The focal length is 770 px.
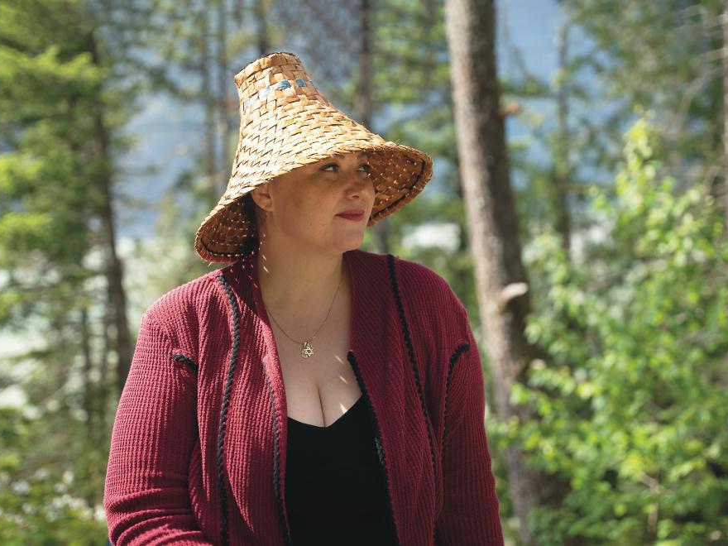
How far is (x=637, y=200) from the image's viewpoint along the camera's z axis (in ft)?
14.4

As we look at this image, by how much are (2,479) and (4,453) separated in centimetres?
205

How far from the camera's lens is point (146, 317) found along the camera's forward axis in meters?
1.81

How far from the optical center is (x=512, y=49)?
12.5 m

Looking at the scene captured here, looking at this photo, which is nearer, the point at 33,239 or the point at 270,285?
the point at 270,285

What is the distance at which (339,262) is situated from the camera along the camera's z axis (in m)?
1.93

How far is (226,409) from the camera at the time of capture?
1.71 metres

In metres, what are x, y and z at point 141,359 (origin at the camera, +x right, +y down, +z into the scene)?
(-0.51, 0.20, 1.76)

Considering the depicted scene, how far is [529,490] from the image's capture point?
17.6 ft

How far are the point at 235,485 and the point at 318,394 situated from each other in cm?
28

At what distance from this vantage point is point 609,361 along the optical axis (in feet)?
14.8

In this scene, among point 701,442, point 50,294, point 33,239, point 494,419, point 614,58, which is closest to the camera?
point 701,442

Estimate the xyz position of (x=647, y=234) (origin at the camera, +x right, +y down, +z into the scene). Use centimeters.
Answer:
(166, -23, 453)

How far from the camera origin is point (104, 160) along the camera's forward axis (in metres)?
11.2

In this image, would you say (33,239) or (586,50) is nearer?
(33,239)

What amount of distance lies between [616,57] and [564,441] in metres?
9.12

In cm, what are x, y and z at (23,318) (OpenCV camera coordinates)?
(-456, 60, 1034)

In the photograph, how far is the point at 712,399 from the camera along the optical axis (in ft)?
13.7

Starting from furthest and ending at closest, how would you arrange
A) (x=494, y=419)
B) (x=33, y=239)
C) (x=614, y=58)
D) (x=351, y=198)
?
(x=614, y=58)
(x=33, y=239)
(x=494, y=419)
(x=351, y=198)

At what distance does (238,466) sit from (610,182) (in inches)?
441

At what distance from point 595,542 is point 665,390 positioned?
305 centimetres

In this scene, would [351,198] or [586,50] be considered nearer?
[351,198]

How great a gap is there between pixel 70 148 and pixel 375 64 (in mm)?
4913
